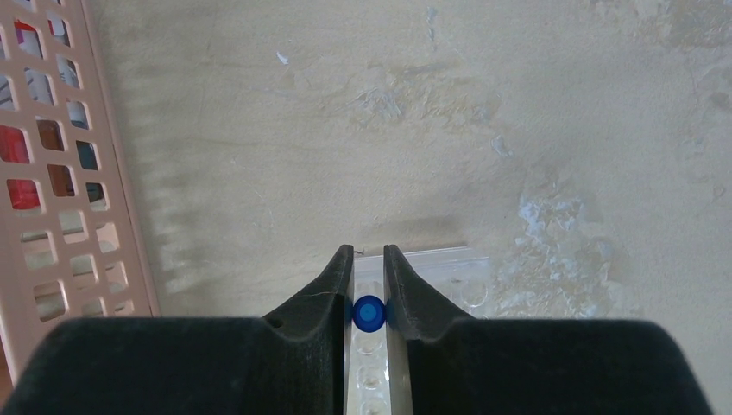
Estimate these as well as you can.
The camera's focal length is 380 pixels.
(1) how far sideways is the peach divided organizer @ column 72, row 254 from the tool tip
Answer in inches. Digits only. Use signs: + is right.
Solution: -5.0
(2) How close are the fingertips to the blue cap, distance-wise? Answer in inches. Digits only.
Solution: 1.4
